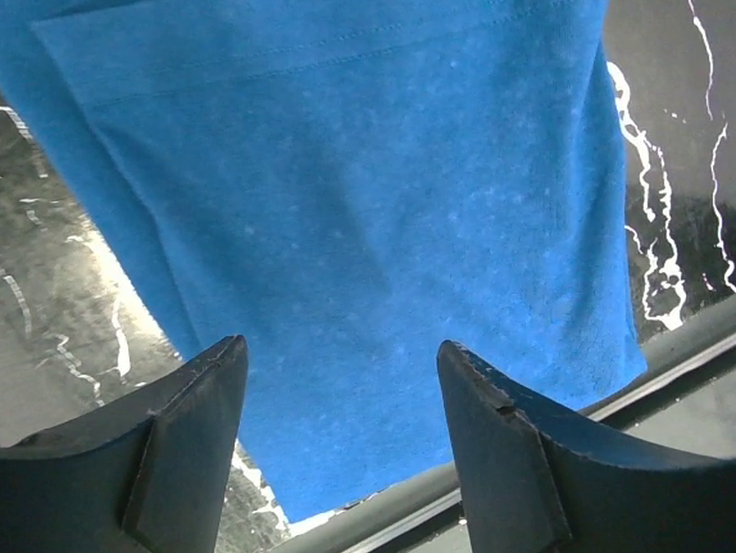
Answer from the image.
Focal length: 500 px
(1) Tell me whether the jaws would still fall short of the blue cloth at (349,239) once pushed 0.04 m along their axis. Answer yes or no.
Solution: yes
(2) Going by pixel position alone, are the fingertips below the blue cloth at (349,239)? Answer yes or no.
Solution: yes
